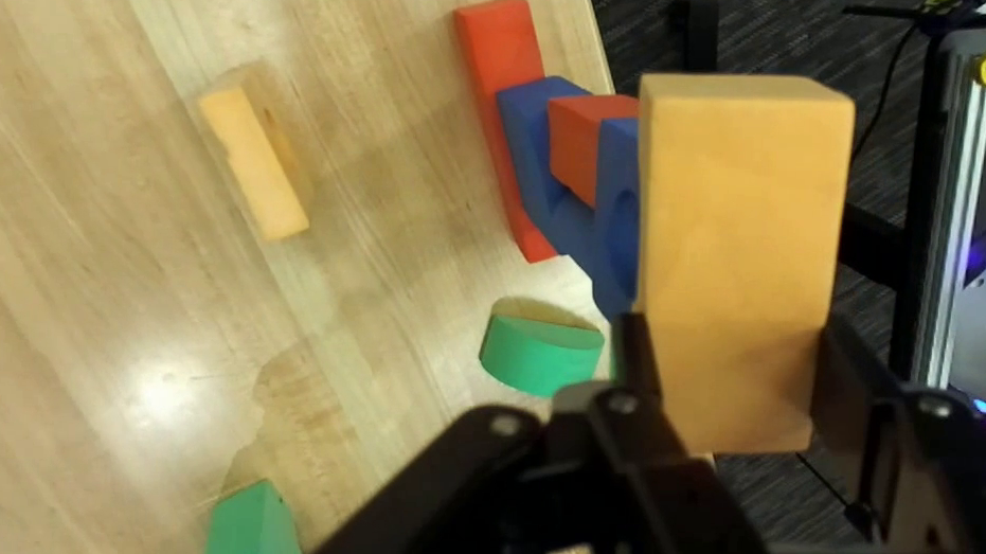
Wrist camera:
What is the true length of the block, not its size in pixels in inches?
3.3 inches
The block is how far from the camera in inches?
6.4 inches
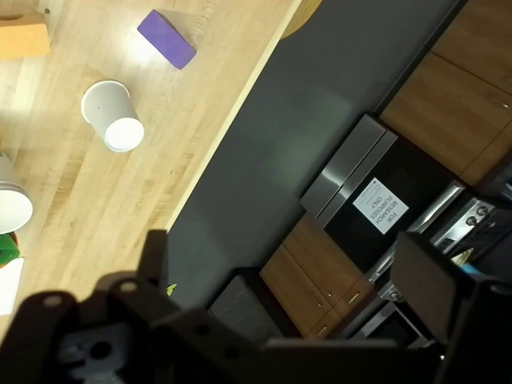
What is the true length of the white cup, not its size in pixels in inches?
4.5 inches
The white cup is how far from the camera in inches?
22.7 inches
